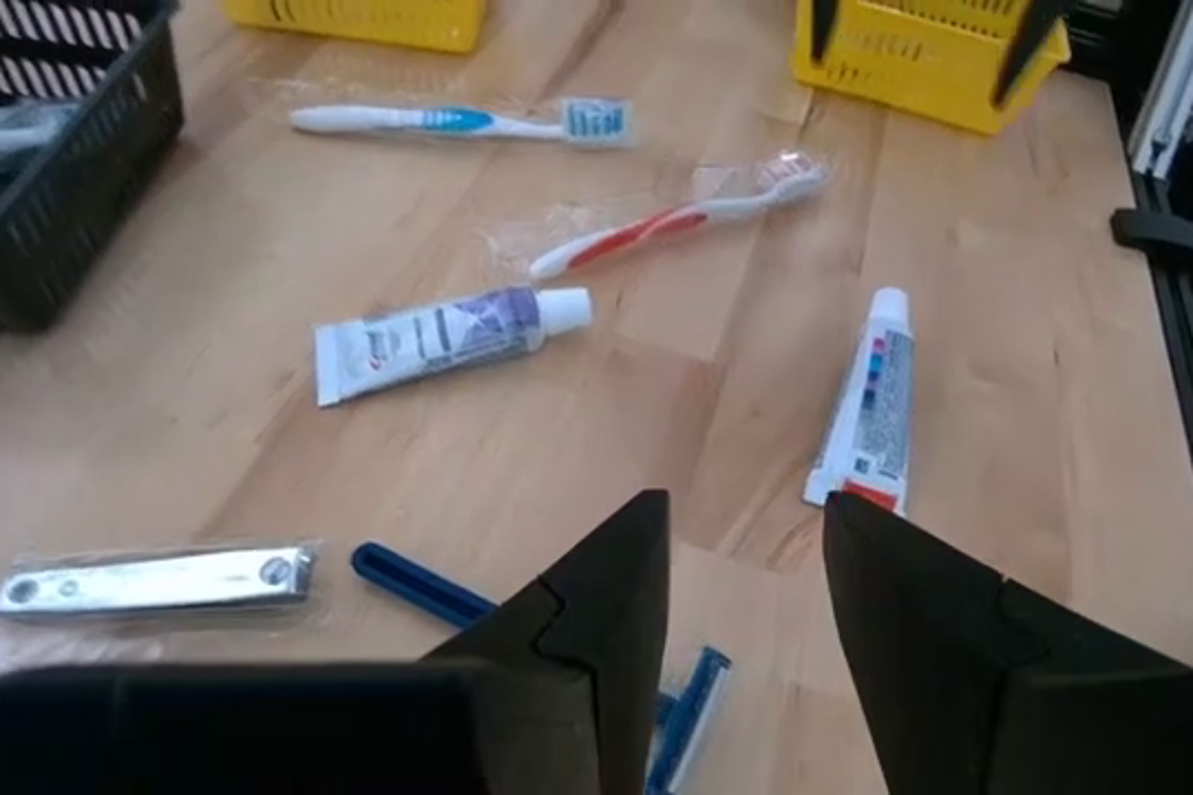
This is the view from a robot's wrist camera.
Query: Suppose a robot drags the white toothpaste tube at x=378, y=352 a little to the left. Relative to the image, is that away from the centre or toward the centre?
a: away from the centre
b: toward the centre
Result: a
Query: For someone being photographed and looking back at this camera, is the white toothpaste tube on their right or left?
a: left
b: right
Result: b
